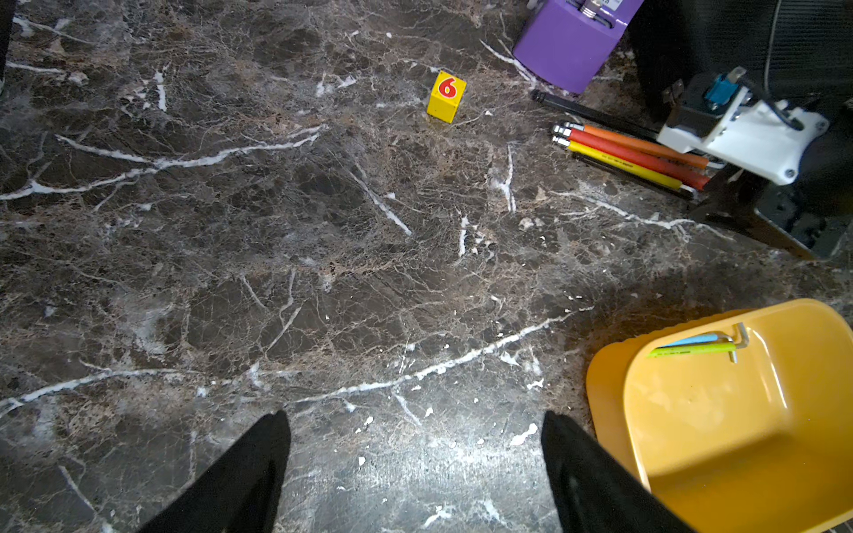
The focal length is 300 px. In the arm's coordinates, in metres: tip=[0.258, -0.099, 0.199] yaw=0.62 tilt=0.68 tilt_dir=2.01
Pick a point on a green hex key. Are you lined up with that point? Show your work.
Green hex key: at (688, 351)
Spot straight below the gripper: (392, 360)
Error right in the picture ~ 0.299 m
Error up in the picture ~ 0.003 m
Picture right, in the arm's axes = (cos(yaw), sin(yaw)) = (cos(0.62), sin(0.62)) = (0.814, 0.581)
Picture up, in the arm's axes = (-sin(yaw), cos(yaw)) = (-0.581, 0.814)
Move = error right * picture right + error up * picture up = 0.299 * (0.814, 0.581) + 0.003 * (-0.581, 0.814) = (0.242, 0.176) m
Goal = tip + move = (0.258, -0.099) + (0.242, 0.176) = (0.500, 0.077) m
Distance to move = sqrt(0.242**2 + 0.176**2) = 0.299 m
Lined up (within 0.02 m)? 0.299 >= 0.02, so no
